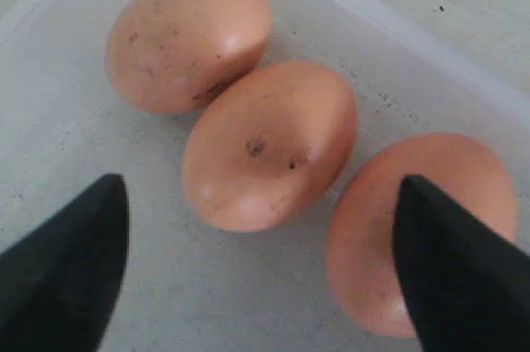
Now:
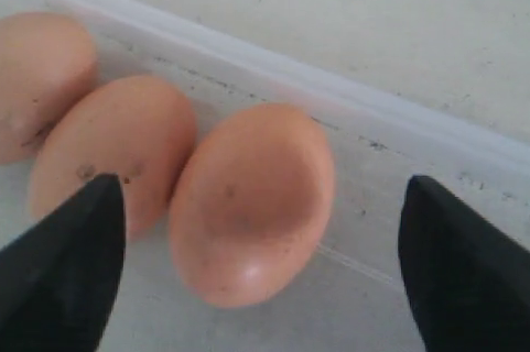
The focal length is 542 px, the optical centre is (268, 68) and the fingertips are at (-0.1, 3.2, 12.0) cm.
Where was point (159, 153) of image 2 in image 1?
[326, 146]
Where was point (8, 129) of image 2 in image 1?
[184, 79]
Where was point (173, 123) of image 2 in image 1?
[346, 120]
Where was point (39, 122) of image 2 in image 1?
[214, 79]
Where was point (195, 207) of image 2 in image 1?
[366, 220]
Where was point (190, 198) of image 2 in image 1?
[361, 208]
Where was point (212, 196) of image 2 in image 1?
[383, 212]
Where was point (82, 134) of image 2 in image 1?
[255, 104]
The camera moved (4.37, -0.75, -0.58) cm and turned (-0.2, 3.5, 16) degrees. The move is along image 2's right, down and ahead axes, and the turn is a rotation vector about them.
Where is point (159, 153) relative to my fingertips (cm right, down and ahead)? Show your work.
In image 1: (326, 146)
Lens distortion: small
With the camera's turn undone = (326, 146) rotated by (0.2, -3.5, -16) degrees = (312, 129)
Parallax in x = 312 - 159 = 153 px
Pixels from centre = 312 - 268 = 44 px
Depth = (focal length * move right - pixels from centre * move ahead) / parallax = (542 * 4.37 - 44 * (-0.58)) / 153 = (2368.54 - (-25.52)) / 153 = 2394.06 / 153 = 15.6 cm
Right of the camera = (x - centre x) * depth / focal length = (159 - 268) * 15.6 / 542 = -3.1 cm
Down from the camera = (y - centre y) * depth / focal length = (153 - 68) * 15.6 / 542 = 2.4 cm
Offset = (right, down, depth) - fingertips = (-3.1, 2.4, 15.6) - (-0.1, 3.2, 12.0) = (-3.0, -0.8, 3.6) cm
Between the fingers? no
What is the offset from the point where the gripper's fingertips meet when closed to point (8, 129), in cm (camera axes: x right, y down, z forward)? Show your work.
In image 1: (184, 79)
Lens distortion: small
With the camera's turn undone = (184, 79) rotated by (0.2, -3.5, -16) degrees = (156, 105)
Parallax in x = 156 - 8 = 148 px
Pixels from centre = 156 - 268 = -112 px
Depth = (focal length * move right - pixels from centre * move ahead) / parallax = (542 * 4.37 - (-112) * (-0.58)) / 148 = (2368.54 - 64.96) / 148 = 2303.58 / 148 = 15.6 cm
Right of the camera = (x - centre x) * depth / focal length = (8 - 268) * 15.6 / 542 = -7.5 cm
Down from the camera = (y - centre y) * depth / focal length = (129 - 68) * 15.6 / 542 = 1.8 cm
Offset = (right, down, depth) - fingertips = (-7.5, 1.8, 15.6) - (-0.1, 3.2, 12.0) = (-7.4, -1.4, 3.6) cm
Between the fingers? no
